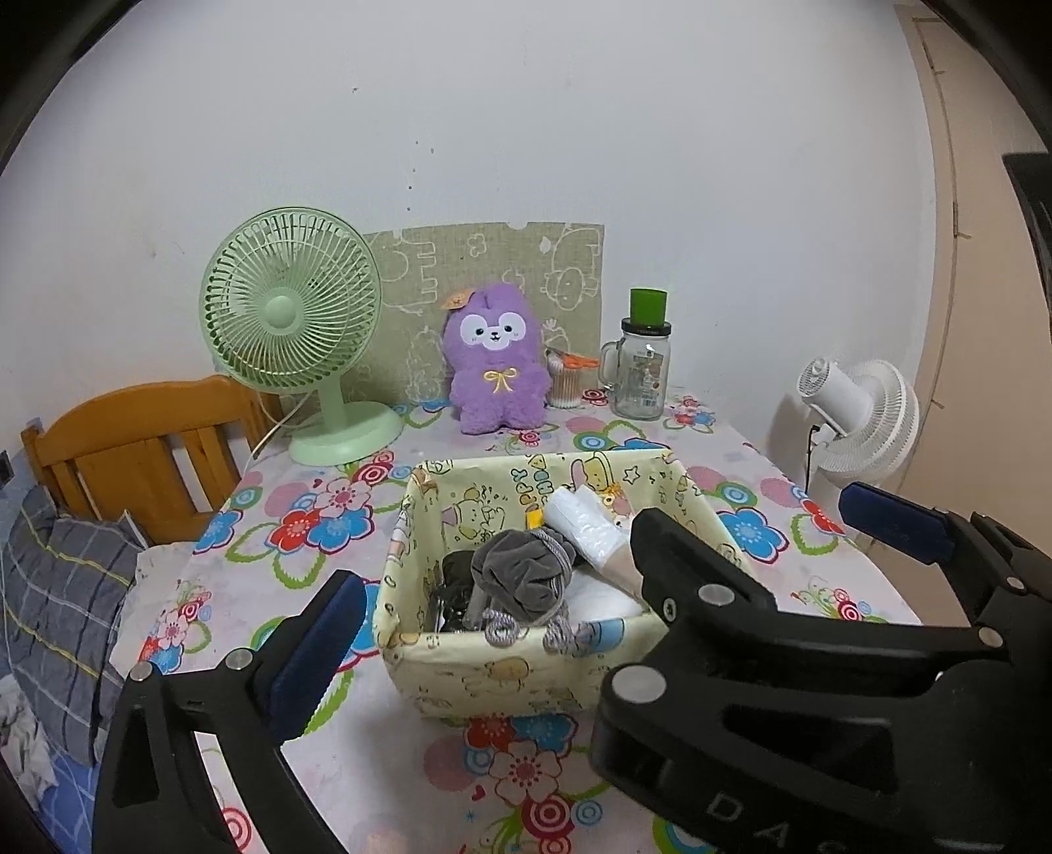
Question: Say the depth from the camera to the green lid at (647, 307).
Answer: 50.1 cm.

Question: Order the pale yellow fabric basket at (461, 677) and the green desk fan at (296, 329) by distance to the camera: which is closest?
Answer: The pale yellow fabric basket.

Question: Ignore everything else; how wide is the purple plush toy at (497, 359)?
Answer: 13.1 cm.

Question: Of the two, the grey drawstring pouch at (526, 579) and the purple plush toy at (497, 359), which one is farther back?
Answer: The purple plush toy.

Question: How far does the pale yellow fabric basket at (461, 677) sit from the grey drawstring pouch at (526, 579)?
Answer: 6.3 cm.

